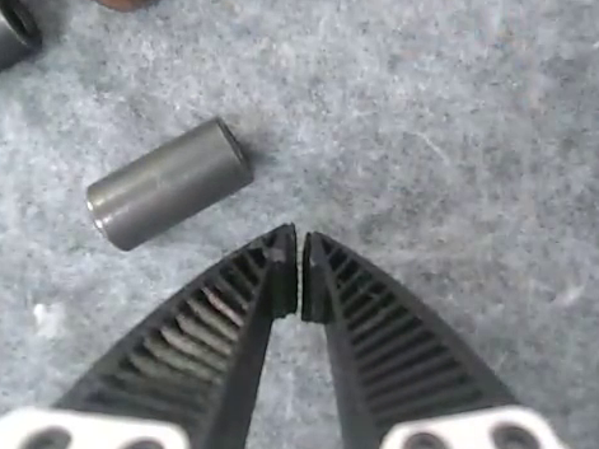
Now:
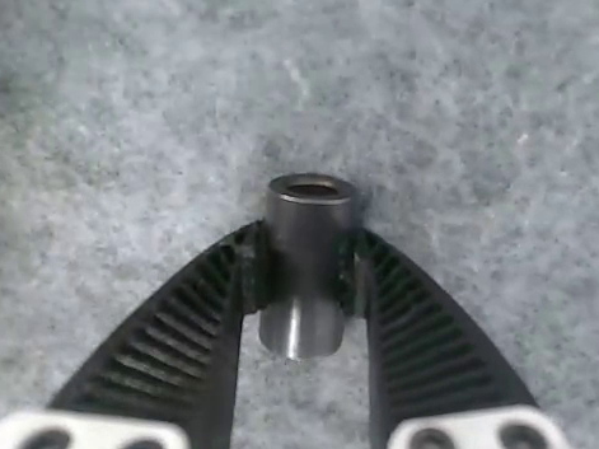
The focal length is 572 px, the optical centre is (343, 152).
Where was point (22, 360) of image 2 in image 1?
[261, 31]
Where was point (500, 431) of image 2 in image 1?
on the gripper
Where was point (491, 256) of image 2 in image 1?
out of view
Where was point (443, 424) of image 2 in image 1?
on the gripper
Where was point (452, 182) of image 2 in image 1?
out of view
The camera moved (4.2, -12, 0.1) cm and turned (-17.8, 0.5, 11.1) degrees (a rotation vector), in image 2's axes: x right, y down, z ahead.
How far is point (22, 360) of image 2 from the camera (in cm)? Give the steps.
Same point in image 1: (261, 31)
Lens distortion: small
Without the rotation = (261, 31) rotated by (17.8, -0.5, -11.1) degrees = (203, -152)
Parallax in y = -152 − 360 = -512 px
Pixels from centre = -152 − 152 = -304 px
Depth = (focal length × move down − pixels from centre × move ahead) ÷ parallax = (572 × (-12) − (-304) × 0.1) ÷ (-512) = (-6864 − (-30.4)) ÷ (-512) = -6833.6 ÷ (-512) = 13.3 cm
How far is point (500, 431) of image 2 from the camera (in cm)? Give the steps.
Same point in image 1: it moves with the camera, so can't triangulate
Depth ≈ 7.5 cm
